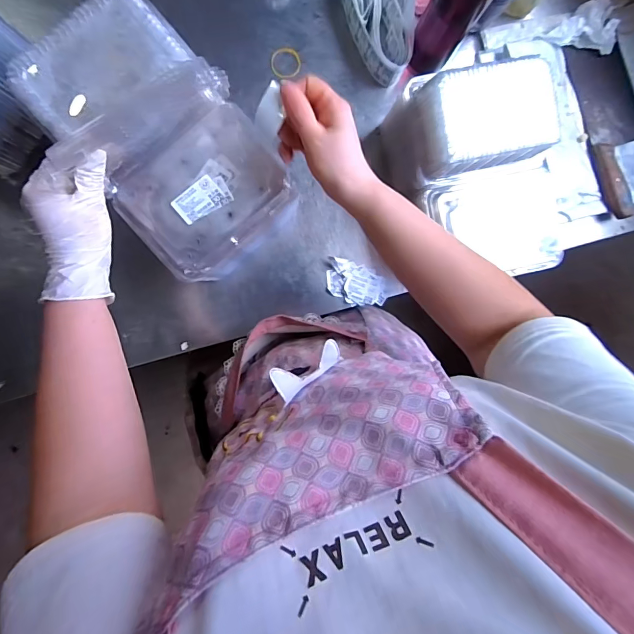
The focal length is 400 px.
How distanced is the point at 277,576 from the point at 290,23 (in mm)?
669

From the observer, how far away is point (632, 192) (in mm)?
609

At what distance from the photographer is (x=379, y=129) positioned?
0.58 meters

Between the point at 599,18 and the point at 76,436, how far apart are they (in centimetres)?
85.2

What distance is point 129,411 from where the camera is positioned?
1.168 ft

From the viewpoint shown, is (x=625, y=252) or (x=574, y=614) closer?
(x=574, y=614)

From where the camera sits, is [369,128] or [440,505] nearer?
[440,505]

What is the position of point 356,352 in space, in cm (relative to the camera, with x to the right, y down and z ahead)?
(4.8, 4.0, 48.2)

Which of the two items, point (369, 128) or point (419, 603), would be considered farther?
point (369, 128)

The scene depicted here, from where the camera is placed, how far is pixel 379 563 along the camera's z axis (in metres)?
0.21

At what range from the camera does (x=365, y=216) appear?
36.5 centimetres

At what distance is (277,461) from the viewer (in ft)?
0.87

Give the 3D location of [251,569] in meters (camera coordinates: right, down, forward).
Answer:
(-0.034, 0.130, 0.223)

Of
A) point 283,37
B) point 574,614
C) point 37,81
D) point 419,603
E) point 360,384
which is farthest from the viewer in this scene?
point 283,37

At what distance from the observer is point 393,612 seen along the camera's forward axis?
0.655 ft

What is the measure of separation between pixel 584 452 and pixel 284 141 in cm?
33.4

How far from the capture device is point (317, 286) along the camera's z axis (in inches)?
23.24

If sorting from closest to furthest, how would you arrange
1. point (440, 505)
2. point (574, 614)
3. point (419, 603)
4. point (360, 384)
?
1. point (574, 614)
2. point (419, 603)
3. point (440, 505)
4. point (360, 384)

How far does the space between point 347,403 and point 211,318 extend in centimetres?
35.2

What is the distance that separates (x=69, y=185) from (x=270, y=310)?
31.9 centimetres

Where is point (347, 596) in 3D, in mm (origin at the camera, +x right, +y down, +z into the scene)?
(15, 136, 209)

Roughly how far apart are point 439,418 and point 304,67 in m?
0.55

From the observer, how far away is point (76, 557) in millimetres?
275
